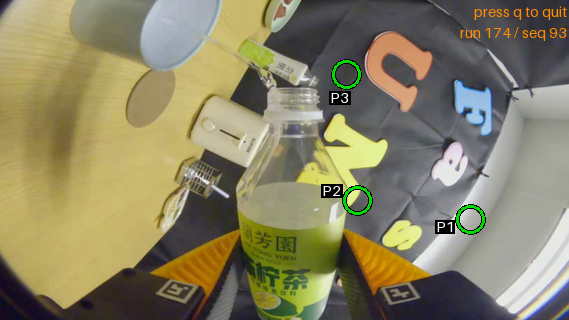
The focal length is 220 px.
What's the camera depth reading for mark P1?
109.6 cm.
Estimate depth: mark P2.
88.5 cm.
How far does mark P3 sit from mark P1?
144.9 cm.
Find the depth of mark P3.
69.7 cm.
